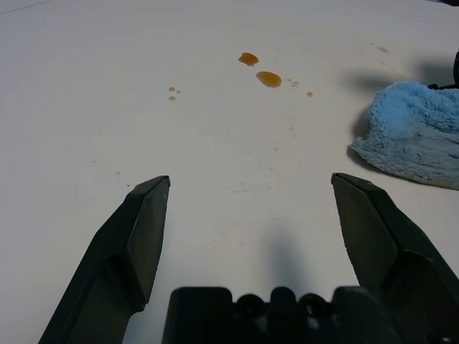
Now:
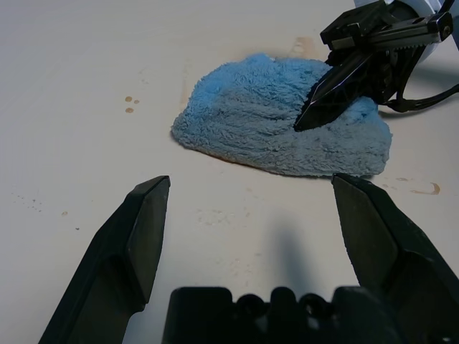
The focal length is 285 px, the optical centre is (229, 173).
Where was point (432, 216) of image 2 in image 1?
[457, 213]
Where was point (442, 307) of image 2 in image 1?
on the gripper
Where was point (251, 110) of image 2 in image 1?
moved
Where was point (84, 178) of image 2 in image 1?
[127, 159]
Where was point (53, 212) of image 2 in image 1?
[99, 187]
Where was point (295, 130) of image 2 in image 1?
moved
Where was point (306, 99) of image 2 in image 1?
moved
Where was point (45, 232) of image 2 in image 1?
[93, 204]
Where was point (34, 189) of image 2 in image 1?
[82, 166]
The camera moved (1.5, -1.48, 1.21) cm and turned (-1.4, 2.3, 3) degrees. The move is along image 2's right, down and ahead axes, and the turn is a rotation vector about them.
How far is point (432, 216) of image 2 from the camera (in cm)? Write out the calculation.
Match in image 1: (457, 213)
Lens distortion: small
Without the rotation = (457, 213) rotated by (1.4, -2.3, -3) degrees = (440, 194)
Disparity in y = 194 − 216 = -22 px
Pixels from centre = 194 − 173 = 21 px
Depth = (focal length × move down − pixels from centre × move ahead) ÷ disparity = (285 × (-1.48) − 21 × 1.21) ÷ (-22) = (-421.8 − 25.41) ÷ (-22) = -447.21 ÷ (-22) = 20.3 cm
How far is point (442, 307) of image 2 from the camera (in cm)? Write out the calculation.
Match in image 1: it moves with the camera, so can't triangulate
Depth ≈ 6.7 cm
